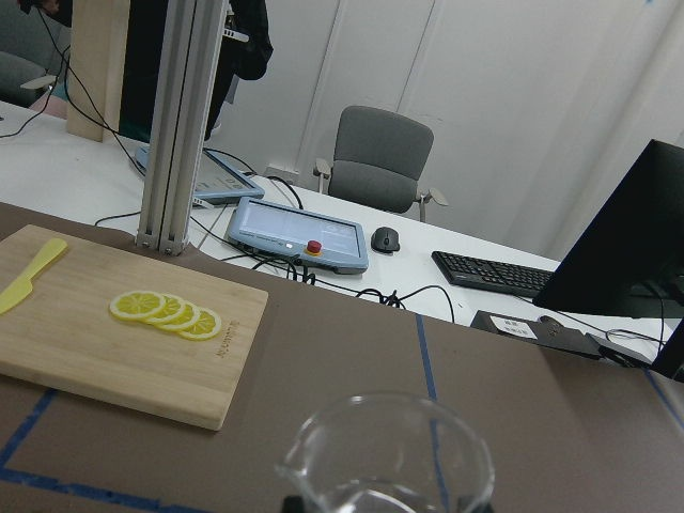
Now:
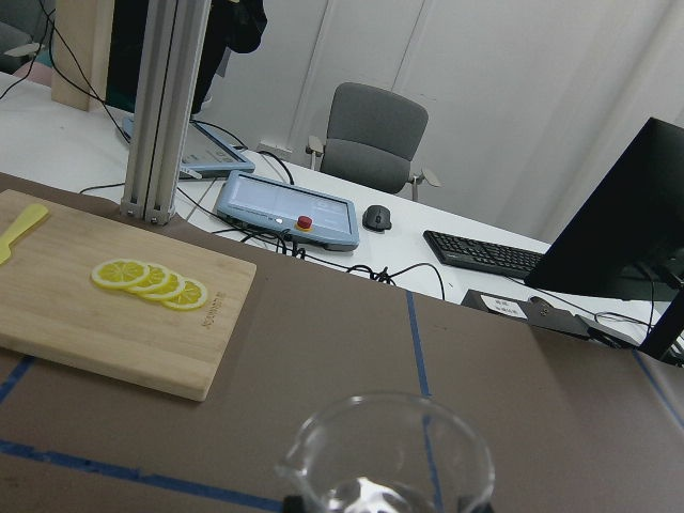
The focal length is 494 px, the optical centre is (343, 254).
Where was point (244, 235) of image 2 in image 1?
[255, 262]
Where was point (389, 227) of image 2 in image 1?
[397, 248]
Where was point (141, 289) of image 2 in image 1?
[158, 320]
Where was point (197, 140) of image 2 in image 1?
[207, 168]
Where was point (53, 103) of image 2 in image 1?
[69, 135]
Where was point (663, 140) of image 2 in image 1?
[665, 161]
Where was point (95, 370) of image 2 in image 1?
[115, 401]
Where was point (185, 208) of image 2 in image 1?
[197, 236]
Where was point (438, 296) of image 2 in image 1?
[448, 318]
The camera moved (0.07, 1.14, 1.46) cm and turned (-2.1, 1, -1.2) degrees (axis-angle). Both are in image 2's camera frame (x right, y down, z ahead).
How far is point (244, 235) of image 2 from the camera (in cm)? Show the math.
Same point in image 1: (255, 262)
Lens distortion: small
With the camera's turn undone = (255, 262) rotated by (2.1, -1, 1.2) degrees = (246, 242)
Shift in y = 242 - 235 = 7 px, too small to triangulate
Depth by eye ~ 95.3 cm
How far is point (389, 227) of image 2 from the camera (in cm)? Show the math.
Same point in image 1: (397, 248)
Lens distortion: small
With the camera's turn undone = (397, 248) rotated by (2.1, -1, 1.2) degrees = (389, 231)
Shift in y = 231 - 227 = 4 px, too small to triangulate
Depth by eye ~ 119.7 cm
